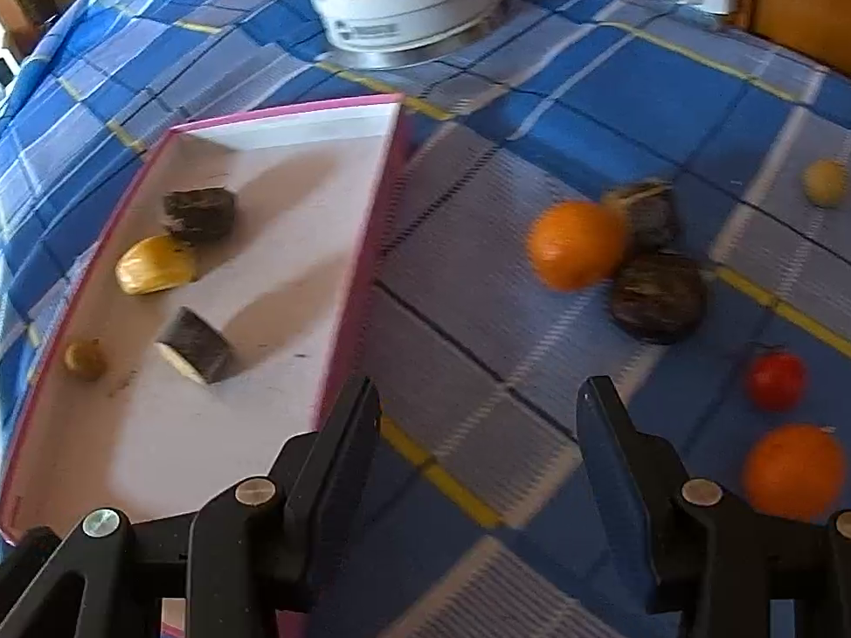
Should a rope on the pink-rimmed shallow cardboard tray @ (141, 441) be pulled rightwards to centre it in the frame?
yes
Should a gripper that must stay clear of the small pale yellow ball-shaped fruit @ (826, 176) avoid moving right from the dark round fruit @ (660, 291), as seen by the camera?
yes
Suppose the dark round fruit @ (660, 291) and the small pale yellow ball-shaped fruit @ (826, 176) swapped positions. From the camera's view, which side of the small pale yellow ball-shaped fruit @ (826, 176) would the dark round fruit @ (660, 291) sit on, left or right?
right
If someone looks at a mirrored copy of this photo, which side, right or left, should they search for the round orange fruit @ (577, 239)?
left
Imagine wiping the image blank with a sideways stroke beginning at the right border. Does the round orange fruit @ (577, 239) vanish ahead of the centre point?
yes
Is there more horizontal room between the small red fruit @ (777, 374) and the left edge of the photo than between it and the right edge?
yes
